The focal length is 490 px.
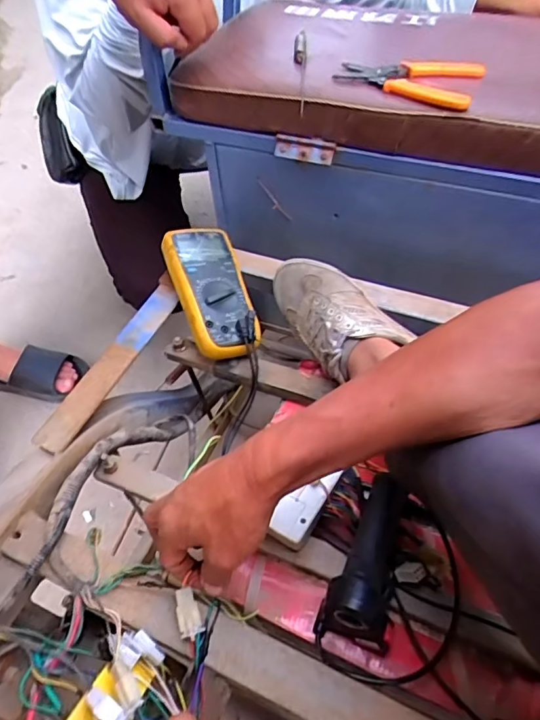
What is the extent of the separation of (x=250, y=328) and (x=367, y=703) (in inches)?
14.73

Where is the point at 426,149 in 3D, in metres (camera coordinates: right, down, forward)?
(0.166, -0.224, 0.525)

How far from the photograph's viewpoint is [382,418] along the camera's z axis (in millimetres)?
319

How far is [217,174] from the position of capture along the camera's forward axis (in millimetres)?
666

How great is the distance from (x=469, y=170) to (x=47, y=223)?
112.9 centimetres

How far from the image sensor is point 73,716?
0.354 m

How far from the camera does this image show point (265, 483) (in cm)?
34.0

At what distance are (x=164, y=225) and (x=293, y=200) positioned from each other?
0.415m

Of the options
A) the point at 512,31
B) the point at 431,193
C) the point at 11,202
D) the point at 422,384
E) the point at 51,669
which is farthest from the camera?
the point at 11,202

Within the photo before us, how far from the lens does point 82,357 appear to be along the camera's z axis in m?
1.098

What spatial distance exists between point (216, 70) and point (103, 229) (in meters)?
0.436

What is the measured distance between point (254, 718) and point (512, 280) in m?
0.531

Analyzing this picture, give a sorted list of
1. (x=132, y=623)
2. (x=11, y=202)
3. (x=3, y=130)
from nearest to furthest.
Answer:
(x=132, y=623) < (x=11, y=202) < (x=3, y=130)

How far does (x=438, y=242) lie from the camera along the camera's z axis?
23.97 inches

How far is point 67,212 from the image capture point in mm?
1321

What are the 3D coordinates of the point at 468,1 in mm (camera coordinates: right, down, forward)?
(276, -497, 685)

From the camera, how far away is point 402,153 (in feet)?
1.776

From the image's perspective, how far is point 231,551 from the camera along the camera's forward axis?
357 mm

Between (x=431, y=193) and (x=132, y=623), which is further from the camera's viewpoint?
(x=431, y=193)

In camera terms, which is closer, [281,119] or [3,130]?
[281,119]

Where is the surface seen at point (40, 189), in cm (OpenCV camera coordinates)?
(-63.2, -47.1, 136.3)

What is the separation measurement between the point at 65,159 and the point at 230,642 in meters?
0.965

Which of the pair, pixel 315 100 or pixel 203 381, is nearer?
pixel 315 100
